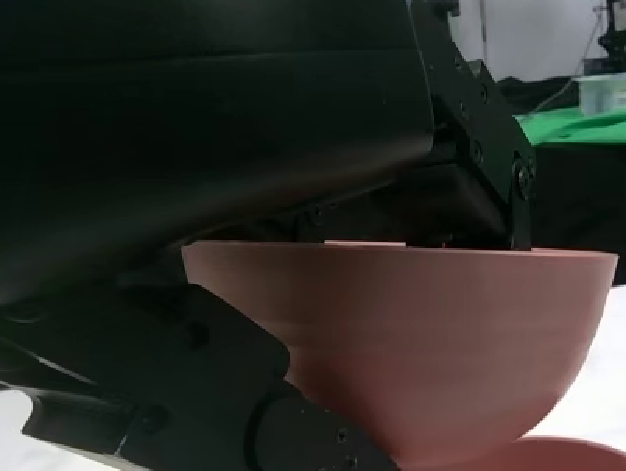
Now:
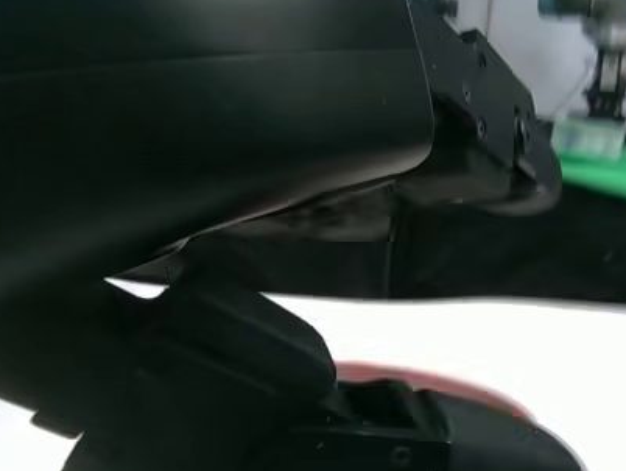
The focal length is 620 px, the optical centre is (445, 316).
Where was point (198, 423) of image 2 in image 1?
on the gripper
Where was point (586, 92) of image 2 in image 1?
[602, 40]
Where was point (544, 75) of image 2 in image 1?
[551, 29]
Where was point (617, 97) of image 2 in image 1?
out of view
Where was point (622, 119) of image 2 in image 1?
out of view
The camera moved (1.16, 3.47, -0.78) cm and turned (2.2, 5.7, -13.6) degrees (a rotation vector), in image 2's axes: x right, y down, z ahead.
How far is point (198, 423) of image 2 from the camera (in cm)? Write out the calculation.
Match in image 1: it moves with the camera, so can't triangulate
Depth ≈ 8.6 cm
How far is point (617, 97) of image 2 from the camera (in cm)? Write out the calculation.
Match in image 1: out of view, so can't triangulate
Depth ≈ 123.3 cm
